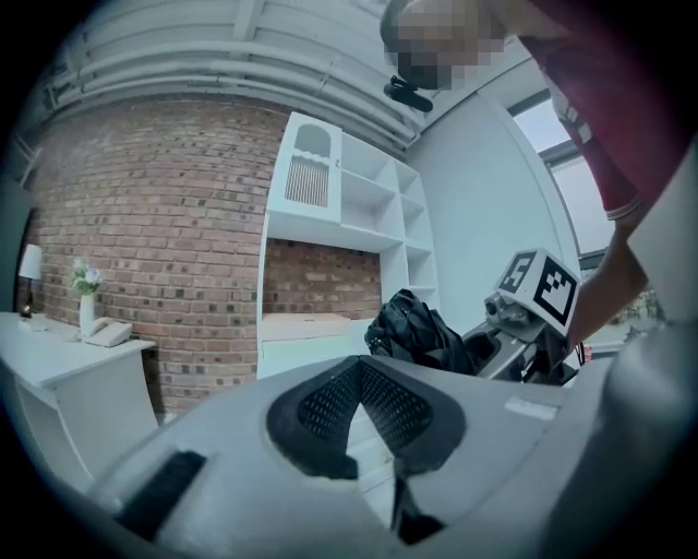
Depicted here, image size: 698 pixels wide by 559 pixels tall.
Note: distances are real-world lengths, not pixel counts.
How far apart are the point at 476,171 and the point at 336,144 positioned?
3.677 feet

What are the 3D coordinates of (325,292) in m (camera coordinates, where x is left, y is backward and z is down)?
(0.152, -0.950, 0.091)

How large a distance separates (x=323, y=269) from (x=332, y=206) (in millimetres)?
394

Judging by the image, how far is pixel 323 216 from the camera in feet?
2.13

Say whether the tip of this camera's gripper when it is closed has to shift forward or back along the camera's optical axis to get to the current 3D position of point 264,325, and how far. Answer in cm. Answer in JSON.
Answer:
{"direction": "forward", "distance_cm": 37.8}

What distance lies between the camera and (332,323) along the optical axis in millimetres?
594

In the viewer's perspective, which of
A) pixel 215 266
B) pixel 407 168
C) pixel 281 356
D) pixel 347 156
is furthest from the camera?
pixel 407 168

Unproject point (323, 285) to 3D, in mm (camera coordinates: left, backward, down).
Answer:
(164, -950, 52)

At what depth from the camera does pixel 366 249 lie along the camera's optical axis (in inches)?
40.30

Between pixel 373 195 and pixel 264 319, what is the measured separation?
0.92 m

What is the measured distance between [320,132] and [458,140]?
1292 millimetres

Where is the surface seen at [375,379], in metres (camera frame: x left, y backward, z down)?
(-0.015, -0.091, 0.063)

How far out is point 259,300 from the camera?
1.643 feet

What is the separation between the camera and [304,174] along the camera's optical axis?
646 millimetres

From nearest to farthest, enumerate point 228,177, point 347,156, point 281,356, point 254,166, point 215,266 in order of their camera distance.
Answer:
point 281,356 < point 215,266 < point 228,177 < point 254,166 < point 347,156

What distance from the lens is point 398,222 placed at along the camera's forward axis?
0.94 m

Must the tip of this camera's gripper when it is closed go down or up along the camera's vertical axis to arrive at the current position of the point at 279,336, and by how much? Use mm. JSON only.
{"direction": "down", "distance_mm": 146}

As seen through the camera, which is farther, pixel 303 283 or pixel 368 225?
pixel 368 225

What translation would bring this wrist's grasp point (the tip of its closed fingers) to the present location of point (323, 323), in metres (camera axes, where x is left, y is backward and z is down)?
(0.110, -0.468, 0.118)

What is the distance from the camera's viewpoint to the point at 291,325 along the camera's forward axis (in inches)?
20.68

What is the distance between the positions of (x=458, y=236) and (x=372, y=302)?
2.885 feet

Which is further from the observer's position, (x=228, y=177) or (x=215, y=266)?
(x=228, y=177)

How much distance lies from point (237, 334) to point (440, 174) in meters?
1.96

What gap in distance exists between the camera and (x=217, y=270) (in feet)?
2.24

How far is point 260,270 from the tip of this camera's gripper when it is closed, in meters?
0.52

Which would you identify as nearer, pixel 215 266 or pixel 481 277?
pixel 215 266

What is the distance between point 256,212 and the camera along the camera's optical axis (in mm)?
815
